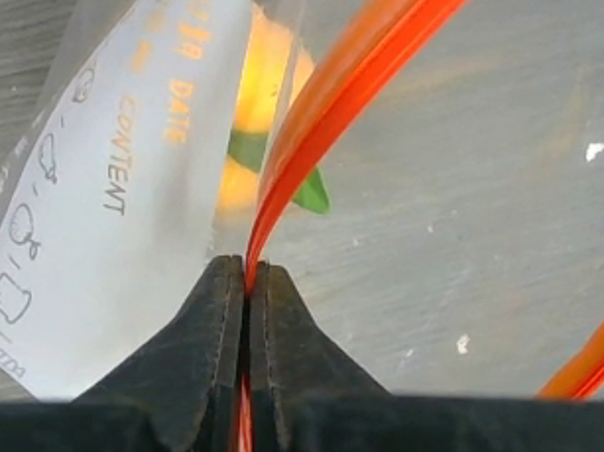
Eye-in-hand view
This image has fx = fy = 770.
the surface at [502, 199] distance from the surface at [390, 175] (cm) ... 5
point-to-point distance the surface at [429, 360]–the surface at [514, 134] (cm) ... 11
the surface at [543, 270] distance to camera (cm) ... 36
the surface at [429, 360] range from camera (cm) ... 36
